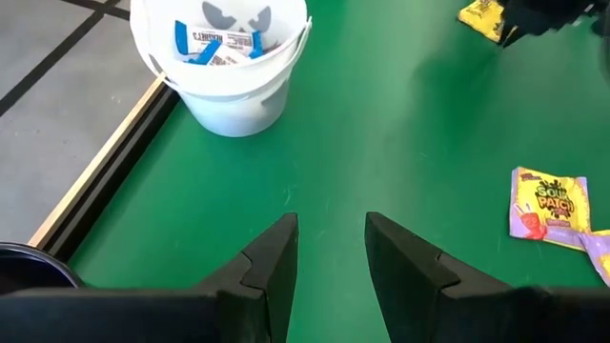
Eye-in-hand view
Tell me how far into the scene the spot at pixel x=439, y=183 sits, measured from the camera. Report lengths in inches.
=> Maybe 12.7 inches.
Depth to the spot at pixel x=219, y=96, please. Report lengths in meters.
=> I'd say 0.259 meters.
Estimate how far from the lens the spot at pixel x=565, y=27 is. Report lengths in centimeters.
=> 44.5 centimeters from the camera.
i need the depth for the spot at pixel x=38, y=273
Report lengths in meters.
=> Estimated at 0.180 meters.
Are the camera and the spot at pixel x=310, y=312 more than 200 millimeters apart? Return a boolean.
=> True
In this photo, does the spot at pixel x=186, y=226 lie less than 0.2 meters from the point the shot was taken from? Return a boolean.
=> False
